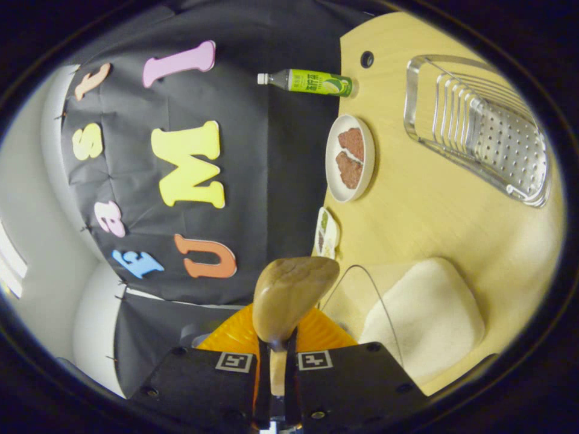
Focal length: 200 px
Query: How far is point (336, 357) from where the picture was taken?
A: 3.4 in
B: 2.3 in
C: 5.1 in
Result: B: 2.3 in
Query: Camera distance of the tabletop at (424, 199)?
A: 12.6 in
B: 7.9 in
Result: B: 7.9 in
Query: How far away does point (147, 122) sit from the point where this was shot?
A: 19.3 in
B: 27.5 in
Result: A: 19.3 in
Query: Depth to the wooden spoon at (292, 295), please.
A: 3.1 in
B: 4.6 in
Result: A: 3.1 in
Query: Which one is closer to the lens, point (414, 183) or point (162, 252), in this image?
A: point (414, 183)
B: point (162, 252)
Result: A: point (414, 183)
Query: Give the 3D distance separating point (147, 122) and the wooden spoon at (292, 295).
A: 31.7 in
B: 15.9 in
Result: A: 31.7 in
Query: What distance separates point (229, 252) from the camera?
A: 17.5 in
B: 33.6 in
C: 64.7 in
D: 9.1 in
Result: B: 33.6 in
